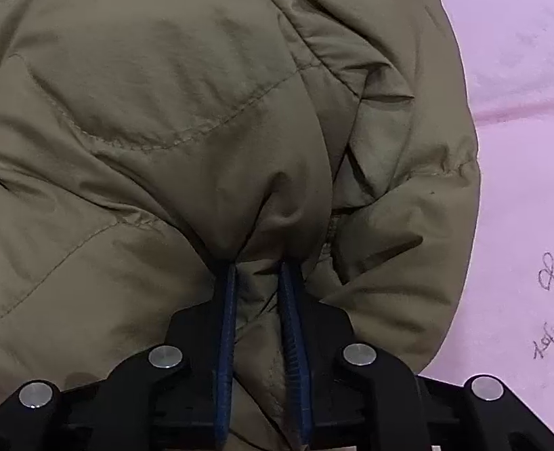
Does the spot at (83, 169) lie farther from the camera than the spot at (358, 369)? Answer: Yes
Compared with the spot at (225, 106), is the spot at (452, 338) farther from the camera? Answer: Yes
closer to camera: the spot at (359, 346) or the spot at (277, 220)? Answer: spot at (359, 346)
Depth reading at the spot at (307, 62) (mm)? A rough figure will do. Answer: 97
